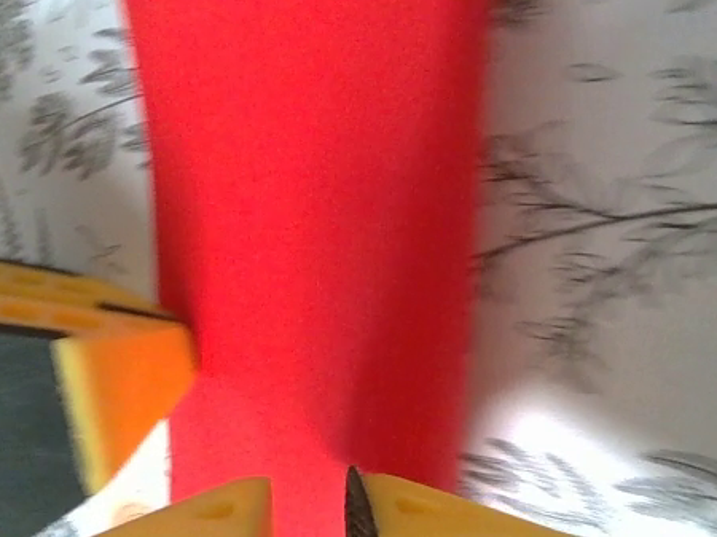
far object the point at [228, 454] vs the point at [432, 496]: point at [228, 454]
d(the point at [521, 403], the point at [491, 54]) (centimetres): 6.0
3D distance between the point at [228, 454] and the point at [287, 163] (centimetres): 7.5
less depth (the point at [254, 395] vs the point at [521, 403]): point at [521, 403]
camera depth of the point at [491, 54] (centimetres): 10.3
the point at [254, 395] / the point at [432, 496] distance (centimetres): 7.1
